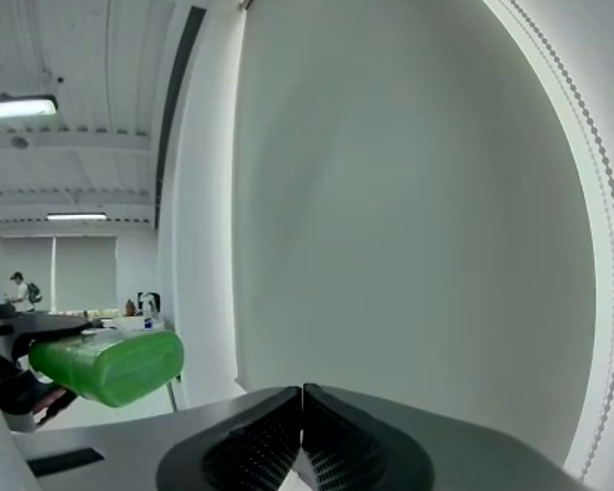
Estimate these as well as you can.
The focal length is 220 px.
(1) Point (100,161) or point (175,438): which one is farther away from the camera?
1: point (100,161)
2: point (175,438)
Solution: 1
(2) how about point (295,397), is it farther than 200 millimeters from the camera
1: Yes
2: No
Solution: 2
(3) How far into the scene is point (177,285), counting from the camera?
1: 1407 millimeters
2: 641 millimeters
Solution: 2
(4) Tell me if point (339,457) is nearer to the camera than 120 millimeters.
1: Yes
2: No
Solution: 1
